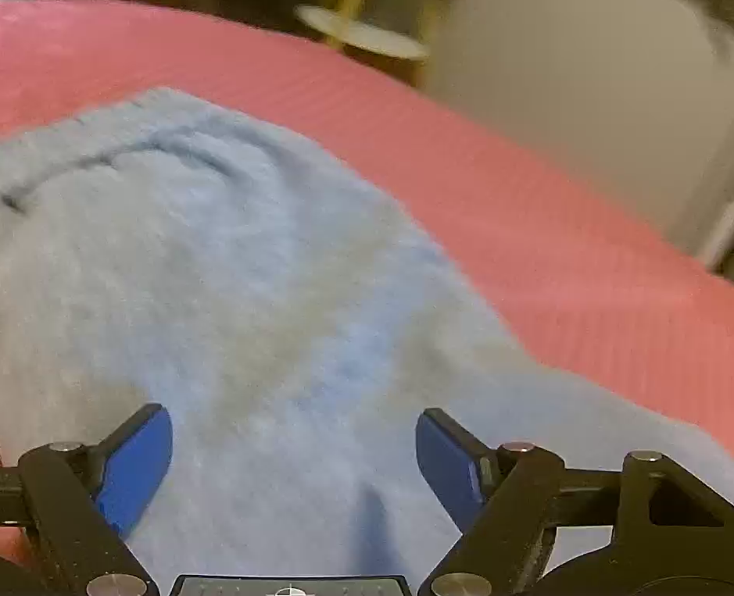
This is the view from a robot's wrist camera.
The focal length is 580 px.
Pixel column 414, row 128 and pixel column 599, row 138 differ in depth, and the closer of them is pixel column 414, row 128.
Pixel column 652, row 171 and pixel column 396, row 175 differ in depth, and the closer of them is pixel column 396, row 175.
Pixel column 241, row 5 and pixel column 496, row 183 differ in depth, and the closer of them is pixel column 496, row 183.
